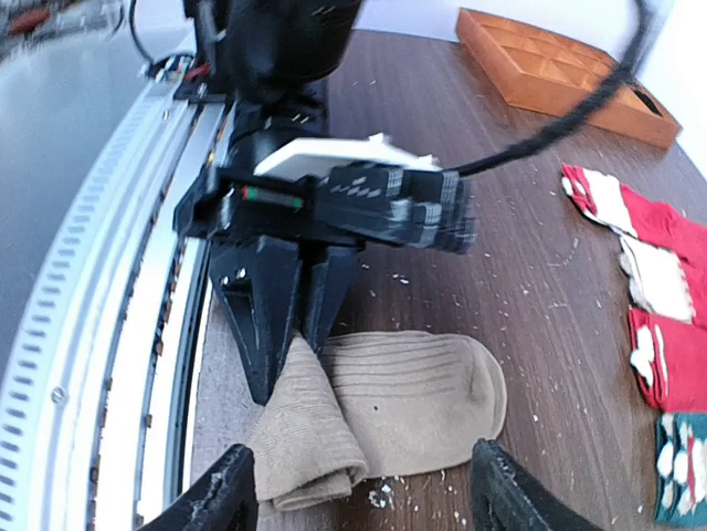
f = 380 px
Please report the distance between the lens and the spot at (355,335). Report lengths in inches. Approximately 8.3in.
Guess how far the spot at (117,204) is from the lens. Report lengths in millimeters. About 252mm.
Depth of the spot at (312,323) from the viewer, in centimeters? Estimated at 17.4cm.
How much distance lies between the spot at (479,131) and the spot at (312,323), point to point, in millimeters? They're about 300mm apart.
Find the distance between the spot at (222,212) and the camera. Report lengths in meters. Roughly 0.145m from the viewpoint.
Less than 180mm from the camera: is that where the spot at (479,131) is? nope
